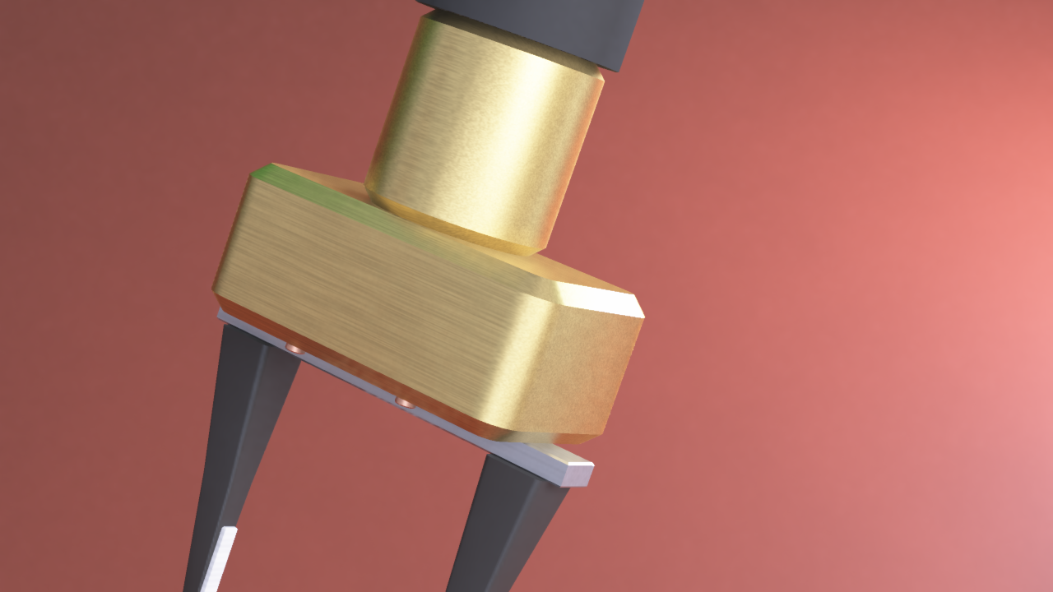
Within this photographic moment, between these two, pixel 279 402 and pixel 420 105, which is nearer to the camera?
pixel 420 105

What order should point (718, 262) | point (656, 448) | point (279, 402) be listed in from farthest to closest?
point (718, 262) → point (656, 448) → point (279, 402)

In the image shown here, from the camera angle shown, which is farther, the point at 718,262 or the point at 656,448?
the point at 718,262

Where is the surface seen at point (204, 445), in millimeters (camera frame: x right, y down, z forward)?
(-172, 80, 982)

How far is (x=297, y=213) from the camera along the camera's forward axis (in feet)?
1.382

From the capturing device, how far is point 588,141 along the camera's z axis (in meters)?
1.282

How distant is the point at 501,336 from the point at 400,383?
0.028 m

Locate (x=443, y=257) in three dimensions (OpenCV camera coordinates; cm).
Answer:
(-1.8, -0.8, 39.9)

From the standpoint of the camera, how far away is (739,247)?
120.8 cm

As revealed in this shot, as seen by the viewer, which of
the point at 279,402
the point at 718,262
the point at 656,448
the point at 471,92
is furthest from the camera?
the point at 718,262

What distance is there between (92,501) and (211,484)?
506 mm

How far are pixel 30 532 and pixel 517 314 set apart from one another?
0.591m

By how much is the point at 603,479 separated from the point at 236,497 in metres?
0.568

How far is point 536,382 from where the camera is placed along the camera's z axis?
39.3 cm

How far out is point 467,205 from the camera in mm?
407

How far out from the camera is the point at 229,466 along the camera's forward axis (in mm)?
453

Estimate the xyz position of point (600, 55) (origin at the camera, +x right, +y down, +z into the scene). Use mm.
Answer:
(16, -54, 409)

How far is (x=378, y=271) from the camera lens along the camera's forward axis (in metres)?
0.408

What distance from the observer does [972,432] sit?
1.094 metres

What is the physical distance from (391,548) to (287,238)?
21.30 inches

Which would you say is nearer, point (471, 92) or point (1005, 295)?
point (471, 92)

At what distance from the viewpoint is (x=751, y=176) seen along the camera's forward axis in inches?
50.36

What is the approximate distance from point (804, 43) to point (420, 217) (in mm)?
1079
